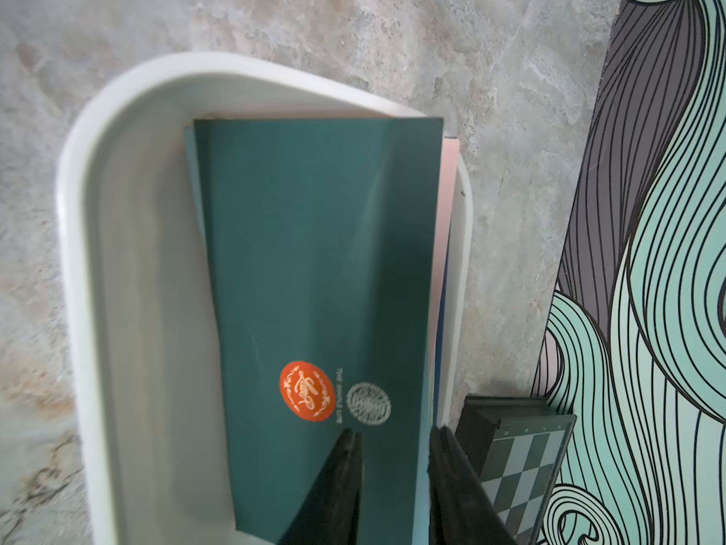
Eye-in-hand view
- How far does the surface at [448, 508] sit from the green envelope seen at [314, 260]? (Unit: cm) Number only.
= 9.0
- State how much farther from the camera the surface at [623, 405] is than the green envelope seen at [314, 260]. (Unit: cm) Number only.
= 20.1
- I need to know if the surface at [529, 66] is closer than 47 cm to the camera.
= Yes
- Tell me how far it is between the surface at [498, 459] and the surface at [266, 347]. (Unit: cm) Number only.
= 26.2
